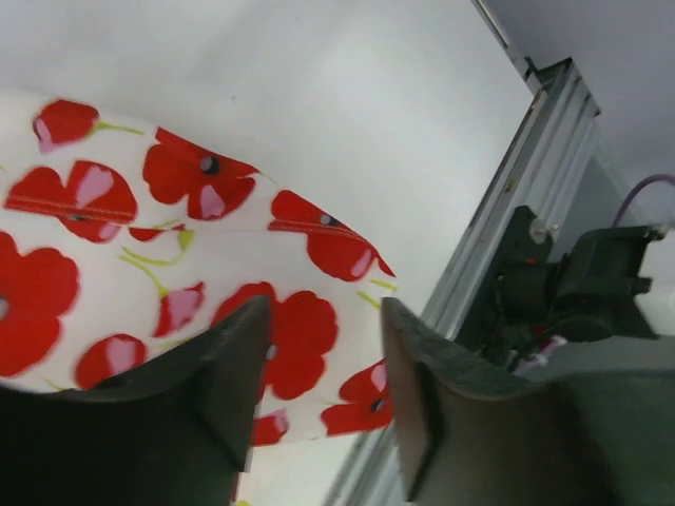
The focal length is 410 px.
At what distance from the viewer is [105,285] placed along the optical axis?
0.736ft

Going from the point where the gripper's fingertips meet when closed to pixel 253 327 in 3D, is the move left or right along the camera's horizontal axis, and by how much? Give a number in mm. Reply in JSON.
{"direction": "left", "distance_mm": 20}

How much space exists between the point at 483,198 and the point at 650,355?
310 millimetres

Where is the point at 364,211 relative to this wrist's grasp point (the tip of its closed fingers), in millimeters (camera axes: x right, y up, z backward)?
(26, 56, -197)

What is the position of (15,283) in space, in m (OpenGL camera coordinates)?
(-0.165, -0.012, -0.208)

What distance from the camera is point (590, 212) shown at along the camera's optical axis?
1.797 ft

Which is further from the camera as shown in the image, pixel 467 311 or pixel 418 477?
pixel 467 311

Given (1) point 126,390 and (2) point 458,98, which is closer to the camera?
(1) point 126,390

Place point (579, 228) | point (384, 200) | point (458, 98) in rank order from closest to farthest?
point (384, 200) < point (458, 98) < point (579, 228)

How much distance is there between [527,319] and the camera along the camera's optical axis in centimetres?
39.3

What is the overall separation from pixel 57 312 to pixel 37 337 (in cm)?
1.5

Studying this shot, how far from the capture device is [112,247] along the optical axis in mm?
227

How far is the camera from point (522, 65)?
0.498 metres

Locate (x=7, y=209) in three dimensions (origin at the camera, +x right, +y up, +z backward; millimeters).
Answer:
(-169, 25, -208)

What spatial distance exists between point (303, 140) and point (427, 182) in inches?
5.19

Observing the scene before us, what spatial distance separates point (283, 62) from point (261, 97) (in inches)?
1.42

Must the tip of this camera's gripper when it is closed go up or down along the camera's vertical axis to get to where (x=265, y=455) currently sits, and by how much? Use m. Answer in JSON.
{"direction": "down", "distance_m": 0.124}

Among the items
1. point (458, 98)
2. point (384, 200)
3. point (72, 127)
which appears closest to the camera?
point (72, 127)

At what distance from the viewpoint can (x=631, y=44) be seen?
465 millimetres

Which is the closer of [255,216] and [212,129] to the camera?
[255,216]

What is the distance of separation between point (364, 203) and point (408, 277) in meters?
0.078

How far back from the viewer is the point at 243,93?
0.295 meters

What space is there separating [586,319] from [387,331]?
0.261 metres

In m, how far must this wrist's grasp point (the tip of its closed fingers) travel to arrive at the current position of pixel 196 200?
0.129

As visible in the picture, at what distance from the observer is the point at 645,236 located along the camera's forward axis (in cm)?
30.6

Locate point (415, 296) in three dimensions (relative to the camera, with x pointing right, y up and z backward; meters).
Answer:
(0.067, -0.034, -0.372)

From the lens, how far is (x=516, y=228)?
448mm
